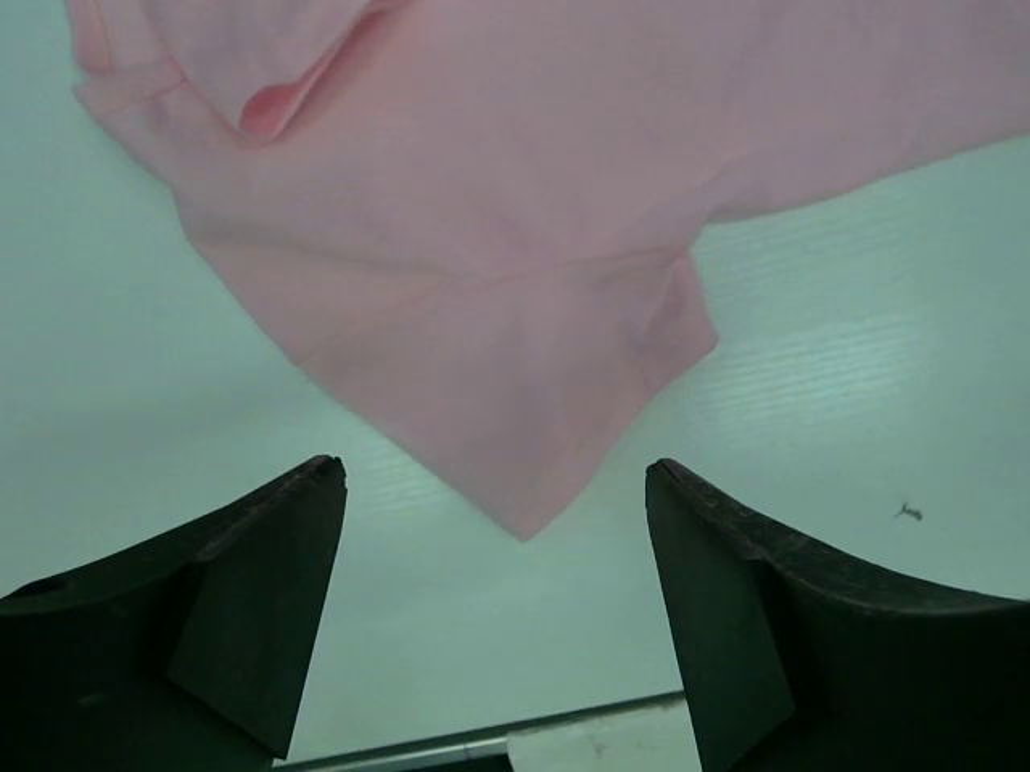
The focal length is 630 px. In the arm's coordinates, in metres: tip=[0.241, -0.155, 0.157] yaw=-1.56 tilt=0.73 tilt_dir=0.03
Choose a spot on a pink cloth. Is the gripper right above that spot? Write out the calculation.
Pink cloth: at (453, 197)
Going straight down, the gripper lands at: (513, 383)
Error right in the image ~ -0.025 m
Error up in the image ~ 0.081 m
Image right, in the arm's axes = (cos(yaw), sin(yaw)) = (cos(-1.56), sin(-1.56)) = (0.011, -1.000)
Image up, in the arm's axes = (-sin(yaw), cos(yaw)) = (1.000, 0.011)
Move = error right * image right + error up * image up = -0.025 * (0.011, -1.000) + 0.081 * (1.000, 0.011) = (0.081, 0.026) m
New position = tip + move = (0.241, -0.155) + (0.081, 0.026) = (0.322, -0.129) m
Distance to move = sqrt(0.081**2 + 0.026**2) = 0.085 m
Lined up (within 0.02 m)? 0.085 >= 0.02, so no
